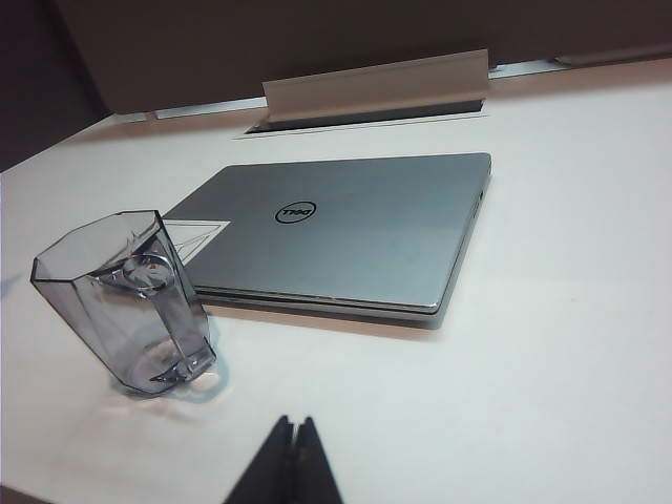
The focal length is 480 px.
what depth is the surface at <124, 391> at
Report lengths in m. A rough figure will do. 0.32 m.
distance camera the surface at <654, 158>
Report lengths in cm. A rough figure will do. 42 cm.
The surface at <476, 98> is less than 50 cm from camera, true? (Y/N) N.
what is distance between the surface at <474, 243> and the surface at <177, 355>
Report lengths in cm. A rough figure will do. 23 cm.
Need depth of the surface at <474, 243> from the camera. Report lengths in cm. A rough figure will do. 38 cm.
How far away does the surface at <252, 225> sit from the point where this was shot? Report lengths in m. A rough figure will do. 0.44 m.
